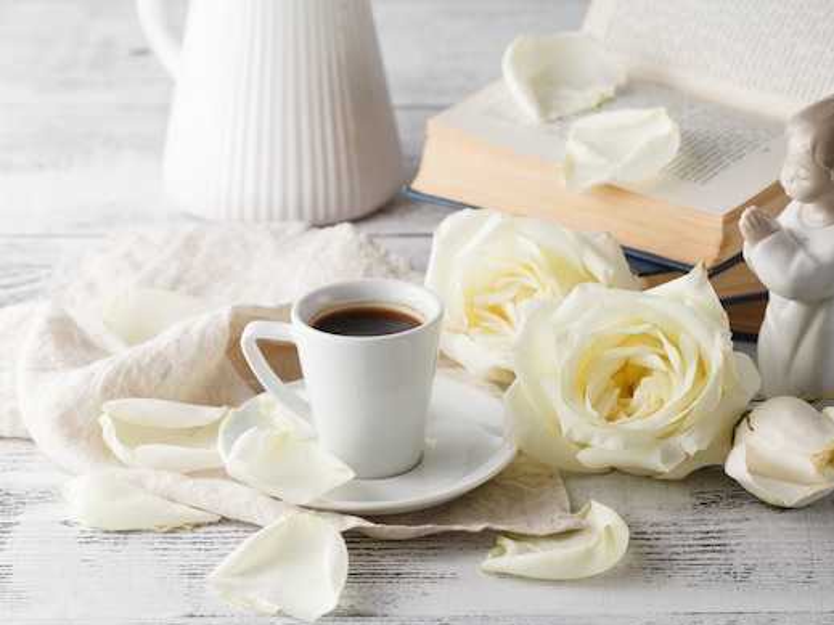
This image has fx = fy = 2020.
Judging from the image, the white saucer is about 11.6 centimetres long.
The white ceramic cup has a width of 6.7 centimetres.
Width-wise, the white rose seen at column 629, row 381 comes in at 9.8 centimetres.
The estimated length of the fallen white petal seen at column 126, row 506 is 6.2 centimetres.
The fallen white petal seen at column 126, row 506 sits 78.8 centimetres from the camera.
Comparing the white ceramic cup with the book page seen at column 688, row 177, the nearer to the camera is the white ceramic cup.
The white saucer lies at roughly 81.2 centimetres from the camera.
